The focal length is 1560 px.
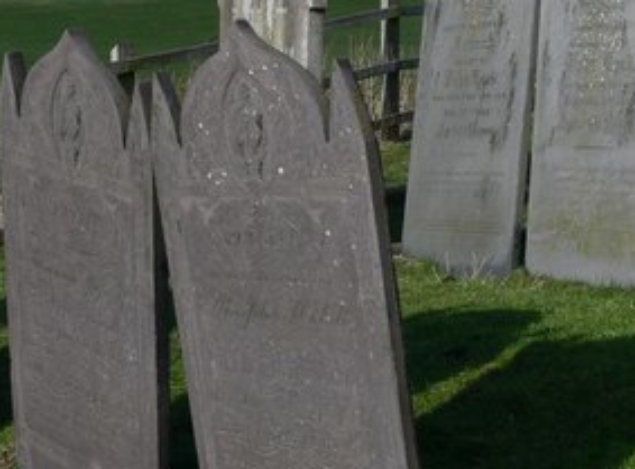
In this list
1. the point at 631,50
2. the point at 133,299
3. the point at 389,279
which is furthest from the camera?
the point at 631,50

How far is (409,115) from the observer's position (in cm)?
1675

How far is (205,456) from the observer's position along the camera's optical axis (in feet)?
18.5

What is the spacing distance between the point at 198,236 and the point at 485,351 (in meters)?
2.75

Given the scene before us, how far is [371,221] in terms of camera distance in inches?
186

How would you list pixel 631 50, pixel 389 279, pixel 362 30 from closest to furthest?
1. pixel 389 279
2. pixel 631 50
3. pixel 362 30

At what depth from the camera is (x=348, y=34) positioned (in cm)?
3255

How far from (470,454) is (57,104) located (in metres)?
2.20

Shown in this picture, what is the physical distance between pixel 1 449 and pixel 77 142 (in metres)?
1.88

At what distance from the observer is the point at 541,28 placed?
9.99m

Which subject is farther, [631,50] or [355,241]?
[631,50]

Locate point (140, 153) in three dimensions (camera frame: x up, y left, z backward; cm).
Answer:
(30, 65, -569)

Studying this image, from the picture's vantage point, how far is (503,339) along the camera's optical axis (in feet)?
26.4

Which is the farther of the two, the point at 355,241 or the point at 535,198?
the point at 535,198

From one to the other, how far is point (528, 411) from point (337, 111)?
2503 millimetres

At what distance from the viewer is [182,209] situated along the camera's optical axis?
216 inches

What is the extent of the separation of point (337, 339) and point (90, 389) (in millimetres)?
1596

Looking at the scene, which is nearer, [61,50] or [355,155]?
[355,155]

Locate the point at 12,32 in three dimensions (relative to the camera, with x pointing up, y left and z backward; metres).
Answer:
(6.26, 9.46, -47.95)

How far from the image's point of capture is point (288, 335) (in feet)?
16.9

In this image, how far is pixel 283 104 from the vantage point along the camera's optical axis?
497 cm

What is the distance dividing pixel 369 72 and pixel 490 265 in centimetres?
570

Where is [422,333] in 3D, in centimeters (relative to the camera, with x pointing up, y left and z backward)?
(-52, -56, -831)
